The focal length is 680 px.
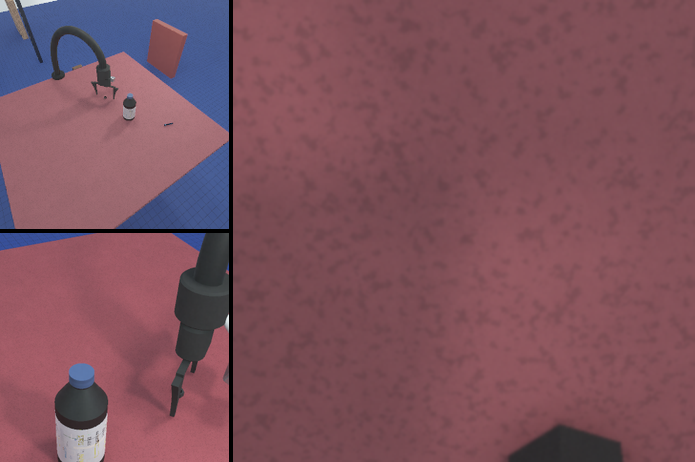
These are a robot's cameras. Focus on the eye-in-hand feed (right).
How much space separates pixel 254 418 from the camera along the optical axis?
10.1 centimetres

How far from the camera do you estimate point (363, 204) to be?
0.273 ft

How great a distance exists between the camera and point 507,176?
7.9 centimetres

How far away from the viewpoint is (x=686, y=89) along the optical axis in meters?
0.072

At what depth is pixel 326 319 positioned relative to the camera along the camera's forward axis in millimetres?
91

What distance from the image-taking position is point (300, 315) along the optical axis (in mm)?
92

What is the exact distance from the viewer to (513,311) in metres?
0.088

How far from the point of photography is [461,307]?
89mm
